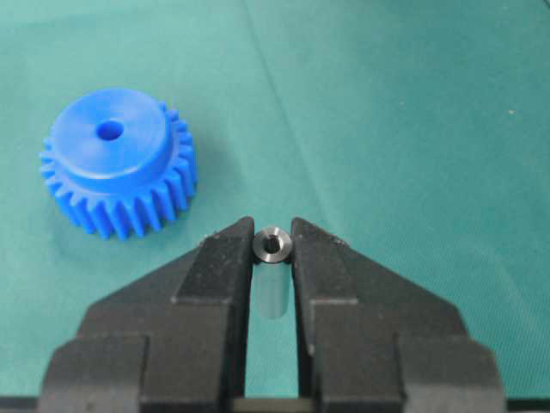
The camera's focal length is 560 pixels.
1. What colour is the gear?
The gear is blue.
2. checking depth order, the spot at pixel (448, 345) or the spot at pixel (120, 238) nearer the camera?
The spot at pixel (448, 345).
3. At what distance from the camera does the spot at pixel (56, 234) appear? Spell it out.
Thirty centimetres.
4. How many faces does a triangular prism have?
A triangular prism has five faces.
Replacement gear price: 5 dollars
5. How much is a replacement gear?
A replacement gear costs 5 dollars.
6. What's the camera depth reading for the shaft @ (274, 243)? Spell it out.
Fifteen centimetres.
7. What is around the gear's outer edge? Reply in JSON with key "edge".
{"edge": "teeth"}
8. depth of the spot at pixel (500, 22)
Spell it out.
Thirty-nine centimetres.
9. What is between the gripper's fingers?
A small metallic rod
